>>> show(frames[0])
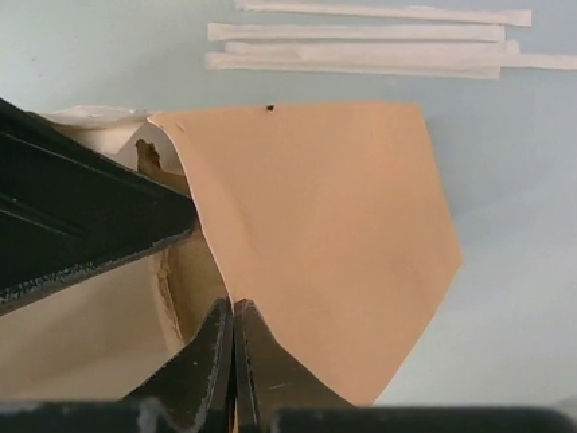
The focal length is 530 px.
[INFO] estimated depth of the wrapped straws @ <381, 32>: 18 inches
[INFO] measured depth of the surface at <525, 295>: 17 inches
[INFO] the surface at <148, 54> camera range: 18 inches
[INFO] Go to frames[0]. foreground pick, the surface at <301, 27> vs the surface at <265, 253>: the surface at <265, 253>
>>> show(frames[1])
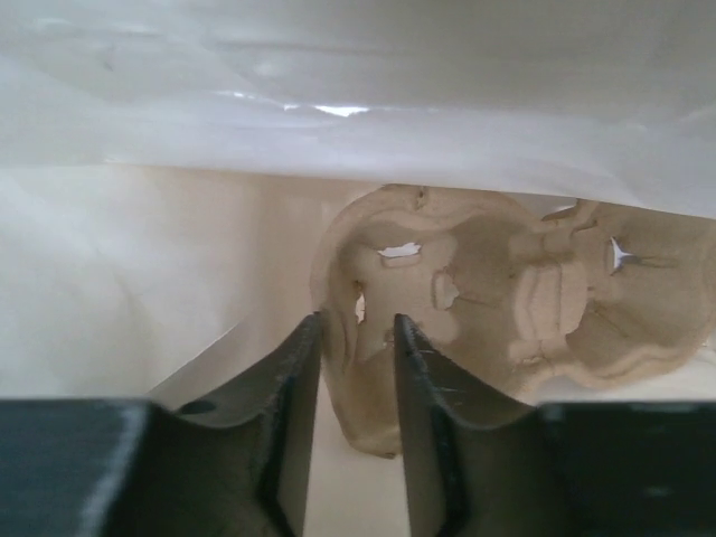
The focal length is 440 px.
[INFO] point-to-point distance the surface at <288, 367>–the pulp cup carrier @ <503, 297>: 3 inches
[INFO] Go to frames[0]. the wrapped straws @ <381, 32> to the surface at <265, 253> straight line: 13 inches
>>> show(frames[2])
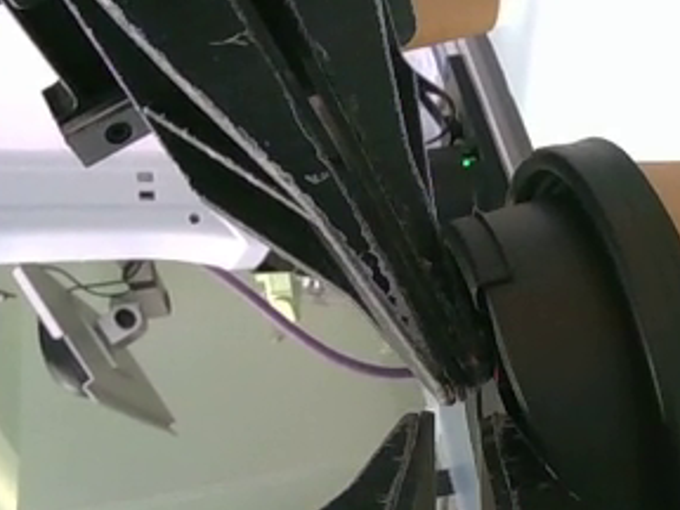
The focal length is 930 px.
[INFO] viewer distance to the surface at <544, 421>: 5 inches
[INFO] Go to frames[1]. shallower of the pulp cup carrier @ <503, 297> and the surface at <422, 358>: the surface at <422, 358>
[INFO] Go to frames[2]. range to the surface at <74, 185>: 20 inches
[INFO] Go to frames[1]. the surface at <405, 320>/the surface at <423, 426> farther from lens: the surface at <405, 320>
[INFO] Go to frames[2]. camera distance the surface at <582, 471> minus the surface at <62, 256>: -16 inches
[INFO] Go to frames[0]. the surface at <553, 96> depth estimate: 18 inches
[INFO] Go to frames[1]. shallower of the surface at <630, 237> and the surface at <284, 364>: the surface at <284, 364>
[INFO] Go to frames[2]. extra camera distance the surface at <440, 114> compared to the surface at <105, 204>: 4 inches
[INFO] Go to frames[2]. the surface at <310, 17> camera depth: 6 inches
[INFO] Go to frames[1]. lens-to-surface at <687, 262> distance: 6 inches
